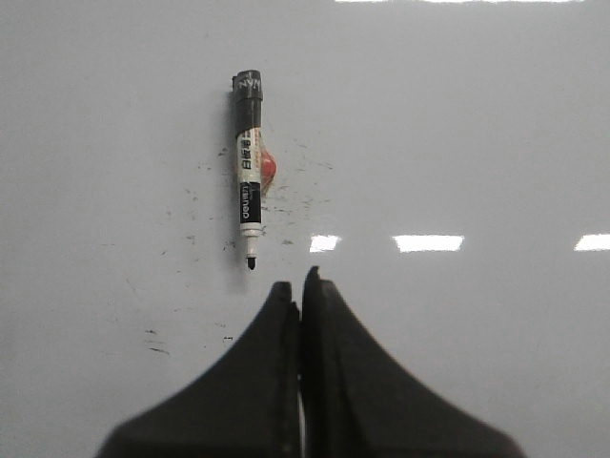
Query: Along the camera's optical axis, how much farther is the whiteboard located at (476, 143) than pixel (403, 391)? Use a full sentence.
Result: Seen from the camera, the whiteboard located at (476, 143) lies further off than pixel (403, 391) by about 287 mm.
Query: What distance is there between the whiteboard located at (476, 143) and pixel (368, 404)? Use a full sentence.
Result: Taking depth into account, the whiteboard located at (476, 143) and pixel (368, 404) are 325 mm apart.
Query: Which is nearer to us in this shot, pixel (100, 135) or pixel (368, 404)? Use a full sentence.
Result: Comparing pixel (100, 135) with pixel (368, 404), the nearer to the camera is pixel (368, 404).
Query: How far away does pixel (490, 205) sit from the point where this was shot? Use a full sentence.
Result: From the look of it, pixel (490, 205) is 353 mm from the camera.
Query: How far into the scene is pixel (295, 192), counting from the camera? Use a full sentence.
Result: Looking through the camera, pixel (295, 192) is about 343 mm away.
Query: the depth at pixel (557, 285)? Use a full sentence.
Result: Pixel (557, 285) lies at roughly 346 mm from the camera.
Query: Please tell me the depth of pixel (352, 38) as seen from the camera. Use a full sentence.
Result: The range from the camera to pixel (352, 38) is 363 mm.
